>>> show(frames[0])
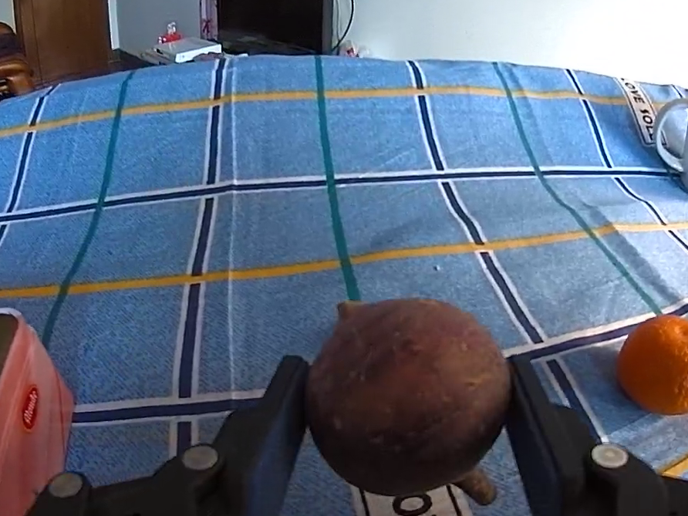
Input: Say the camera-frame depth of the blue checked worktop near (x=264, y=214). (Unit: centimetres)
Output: 27.2 cm, roughly.
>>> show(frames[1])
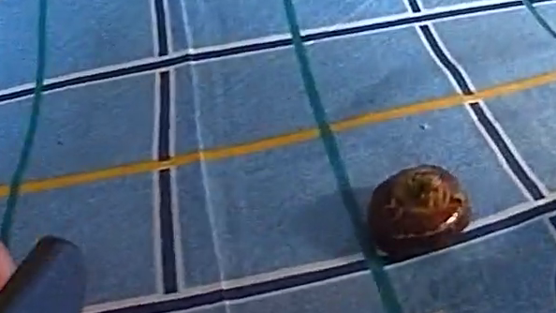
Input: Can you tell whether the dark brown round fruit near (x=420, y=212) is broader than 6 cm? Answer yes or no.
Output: No
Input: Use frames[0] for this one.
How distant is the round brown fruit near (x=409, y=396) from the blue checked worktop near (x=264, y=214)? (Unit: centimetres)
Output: About 20.7 cm.
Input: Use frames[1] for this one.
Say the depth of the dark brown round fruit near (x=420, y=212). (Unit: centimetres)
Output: About 20.6 cm.
